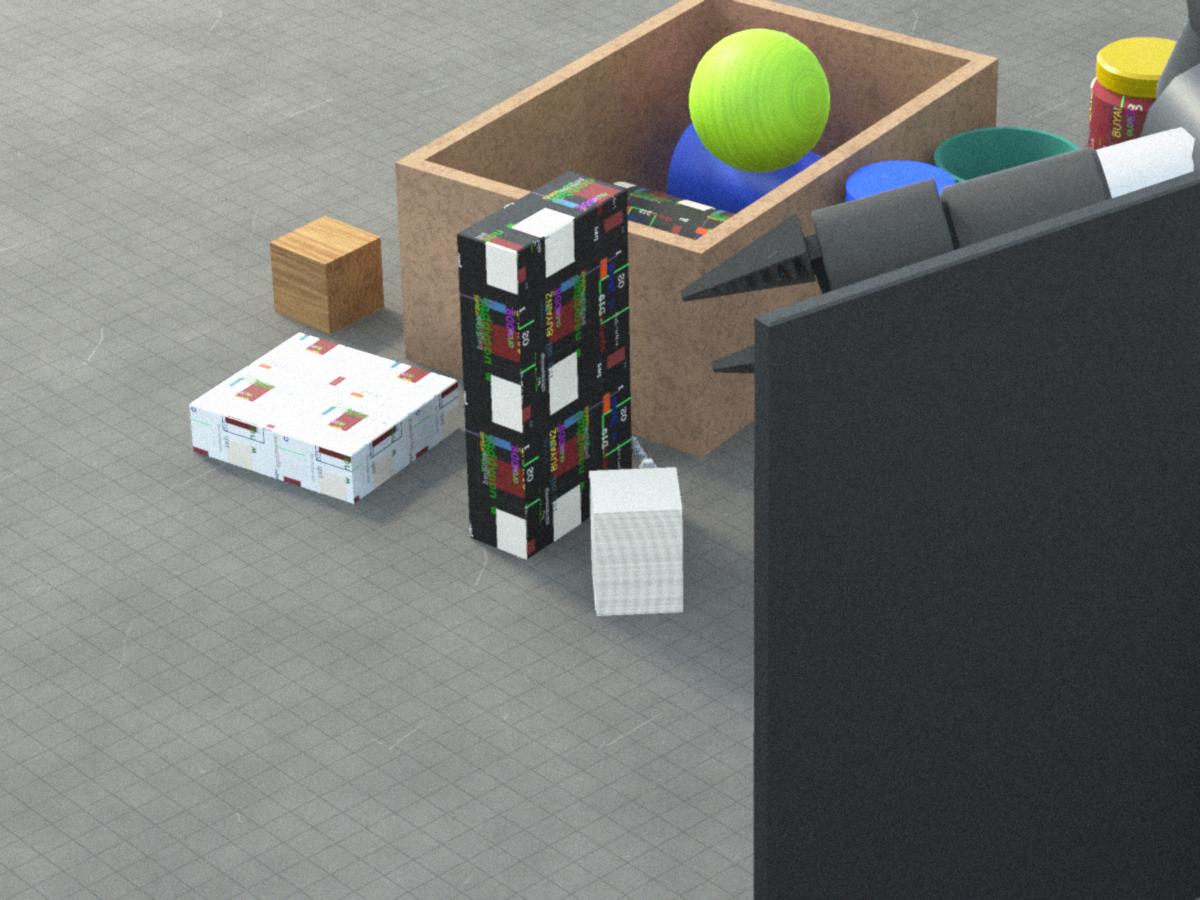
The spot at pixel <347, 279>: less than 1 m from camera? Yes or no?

No

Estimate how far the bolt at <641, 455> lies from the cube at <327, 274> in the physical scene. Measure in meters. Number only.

0.24

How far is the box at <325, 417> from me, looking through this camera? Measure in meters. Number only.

1.87

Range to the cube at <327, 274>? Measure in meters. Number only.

2.00

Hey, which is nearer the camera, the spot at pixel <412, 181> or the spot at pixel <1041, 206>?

spot at pixel <1041, 206>

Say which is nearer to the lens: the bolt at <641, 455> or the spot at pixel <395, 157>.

bolt at <641, 455>

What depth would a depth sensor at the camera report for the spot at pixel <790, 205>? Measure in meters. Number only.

1.89

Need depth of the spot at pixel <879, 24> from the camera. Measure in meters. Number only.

2.39

